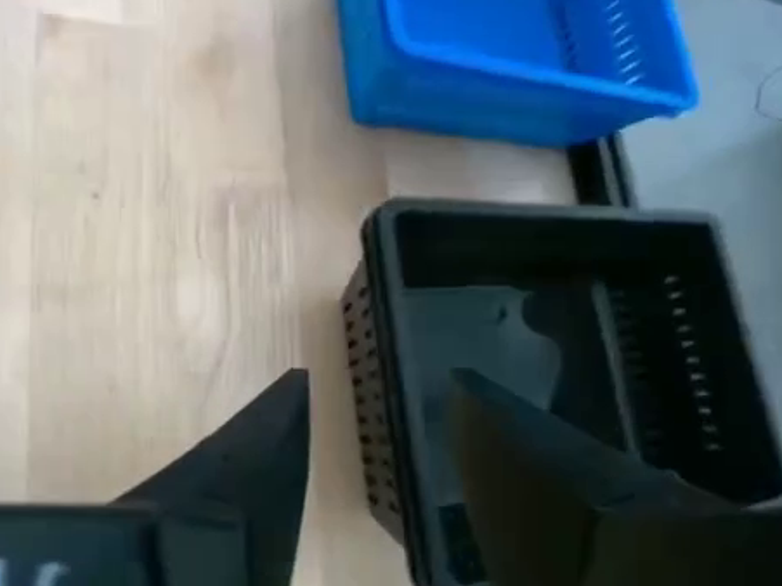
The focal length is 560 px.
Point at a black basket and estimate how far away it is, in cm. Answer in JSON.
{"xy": [585, 288], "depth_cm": 25.3}
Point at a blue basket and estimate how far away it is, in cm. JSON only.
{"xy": [547, 94], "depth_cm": 21.8}
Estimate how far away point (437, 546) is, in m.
0.153
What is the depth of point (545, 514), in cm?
6.8
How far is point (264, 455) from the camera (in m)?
0.069
